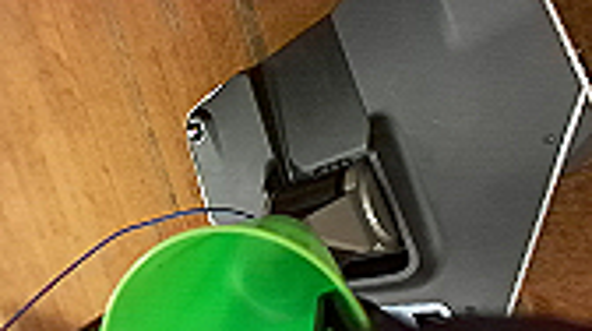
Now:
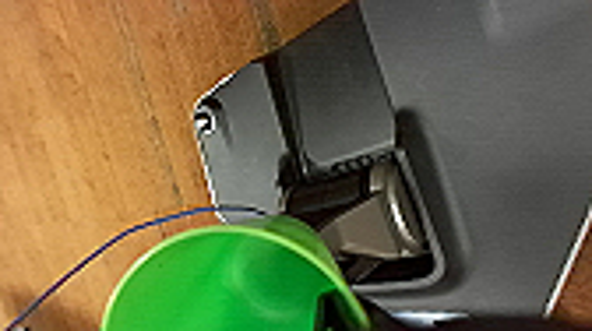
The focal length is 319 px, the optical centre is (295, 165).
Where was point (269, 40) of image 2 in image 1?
[257, 52]
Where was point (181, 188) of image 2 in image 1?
[178, 197]
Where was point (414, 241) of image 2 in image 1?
[386, 236]
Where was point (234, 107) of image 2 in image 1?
[223, 117]
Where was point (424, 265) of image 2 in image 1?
[398, 260]
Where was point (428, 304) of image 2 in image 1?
[405, 297]
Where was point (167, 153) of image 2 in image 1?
[163, 164]
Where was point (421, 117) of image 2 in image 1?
[391, 121]
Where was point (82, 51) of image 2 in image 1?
[81, 68]
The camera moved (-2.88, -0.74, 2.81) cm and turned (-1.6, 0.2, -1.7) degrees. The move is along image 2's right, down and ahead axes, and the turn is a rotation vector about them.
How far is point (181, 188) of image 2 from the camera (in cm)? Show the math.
Match in image 1: (178, 197)
Lens distortion: small
Corrected for the turn = (178, 197) rotated by (1.6, -0.2, 1.7) degrees = (176, 185)
Disparity in x = 176 − 181 = -5 px, too small to triangulate
Estimated depth ≈ 119.7 cm
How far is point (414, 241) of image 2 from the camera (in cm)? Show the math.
Match in image 1: (386, 236)
Lens distortion: small
Corrected for the turn = (386, 236) rotated by (1.6, -0.2, 1.7) degrees = (382, 229)
Disparity in x = 382 − 414 = -32 px
Pixels from centre = 382 − 295 = 87 px
Depth = (focal length × move right − pixels from centre × move ahead) ÷ disparity = (319 × (-2.88) − 87 × 2.81) ÷ (-32) = (-918.72 − 244.47) ÷ (-32) = -1163.19 ÷ (-32) = 36.3 cm
